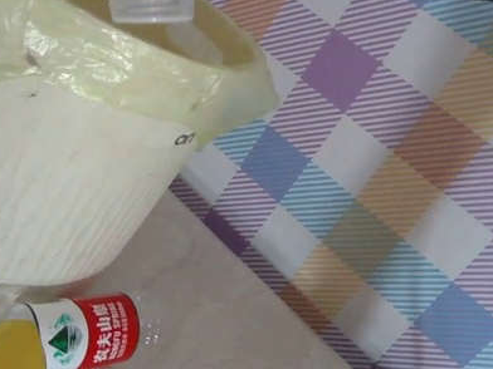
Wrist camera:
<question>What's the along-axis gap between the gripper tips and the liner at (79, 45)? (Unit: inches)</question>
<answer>8.9 inches</answer>
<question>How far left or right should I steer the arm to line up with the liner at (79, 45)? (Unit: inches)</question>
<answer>left: 4.9 inches</answer>
